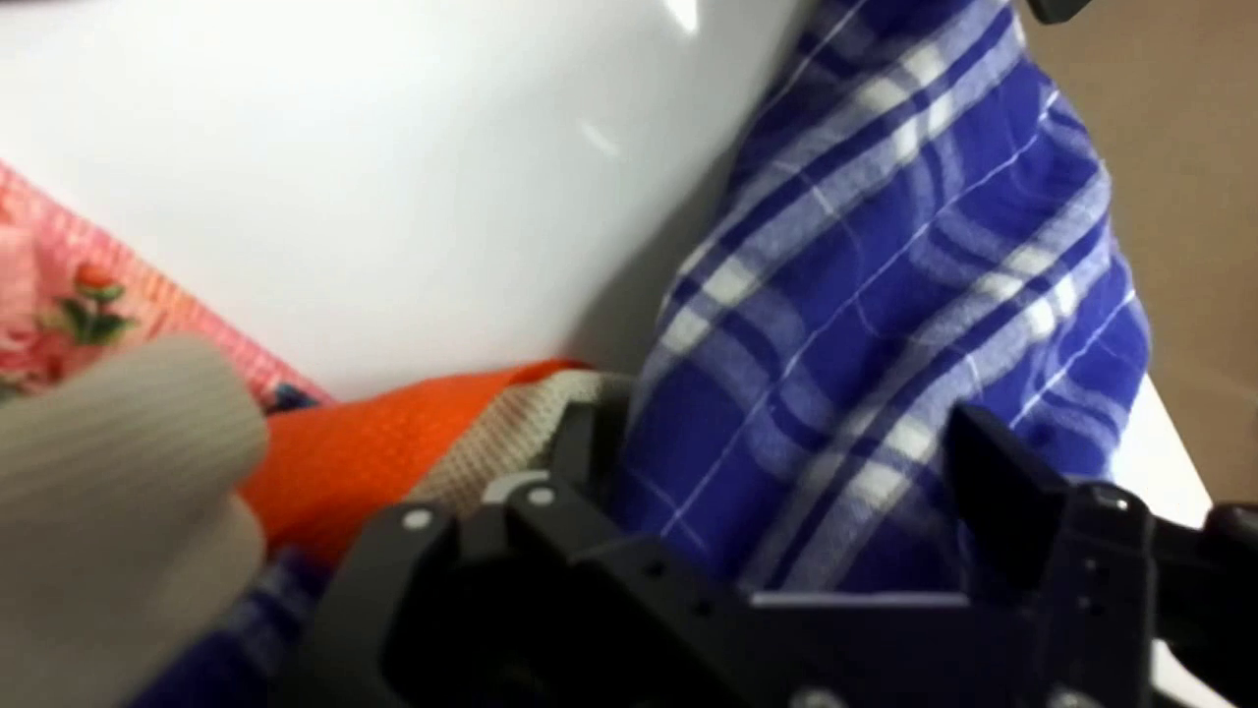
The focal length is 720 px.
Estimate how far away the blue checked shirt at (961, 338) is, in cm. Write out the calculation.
Physical span: about 12.7 cm
Endpoints: (719, 217), (1126, 420)
Apparent span = sqrt((1126 - 719)^2 + (420 - 217)^2) = 455 px
Distance = focal length * physical span / apparent span = 720 * 12.7 / 455 = 20.1 cm
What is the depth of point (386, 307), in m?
0.179
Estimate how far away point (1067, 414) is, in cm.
19.3
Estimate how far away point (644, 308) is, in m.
0.212
